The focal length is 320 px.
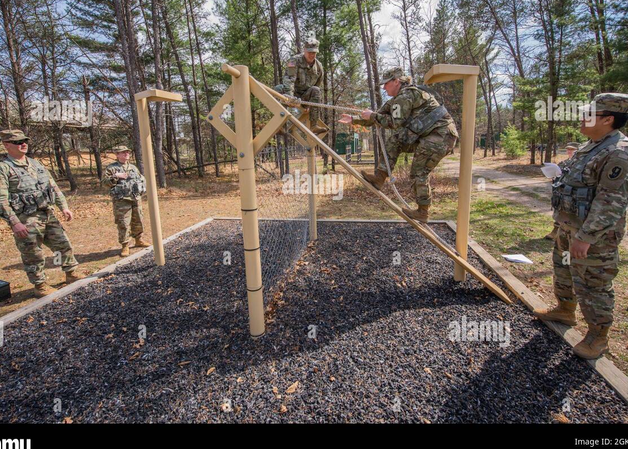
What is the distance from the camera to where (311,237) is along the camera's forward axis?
5732mm

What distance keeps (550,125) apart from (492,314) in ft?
56.1

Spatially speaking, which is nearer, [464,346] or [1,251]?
[464,346]

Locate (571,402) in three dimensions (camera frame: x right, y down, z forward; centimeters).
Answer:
(177, 122, 226)

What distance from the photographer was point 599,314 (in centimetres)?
264

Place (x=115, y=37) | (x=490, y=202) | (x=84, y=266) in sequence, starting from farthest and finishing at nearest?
(x=115, y=37) → (x=490, y=202) → (x=84, y=266)

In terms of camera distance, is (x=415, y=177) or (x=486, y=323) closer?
(x=486, y=323)

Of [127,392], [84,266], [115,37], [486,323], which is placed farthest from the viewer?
[115,37]

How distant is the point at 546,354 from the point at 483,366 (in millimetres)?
609

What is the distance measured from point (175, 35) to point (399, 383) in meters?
21.0

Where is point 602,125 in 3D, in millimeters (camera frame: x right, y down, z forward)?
(2254, -774, 2485)

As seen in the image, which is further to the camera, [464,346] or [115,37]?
[115,37]

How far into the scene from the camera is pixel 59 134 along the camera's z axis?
1301 centimetres

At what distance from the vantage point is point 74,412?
2294mm

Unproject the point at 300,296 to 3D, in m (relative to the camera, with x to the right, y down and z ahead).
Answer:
(-0.16, 0.84, 3.82)

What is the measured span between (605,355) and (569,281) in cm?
64

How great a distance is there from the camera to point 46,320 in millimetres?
3476

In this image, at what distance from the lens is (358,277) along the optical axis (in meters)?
4.20

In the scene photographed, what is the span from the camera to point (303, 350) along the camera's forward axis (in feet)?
9.42

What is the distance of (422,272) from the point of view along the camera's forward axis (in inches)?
169

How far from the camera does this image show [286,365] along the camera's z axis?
2.69 meters

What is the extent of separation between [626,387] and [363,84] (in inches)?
1004

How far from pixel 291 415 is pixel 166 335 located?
160 centimetres
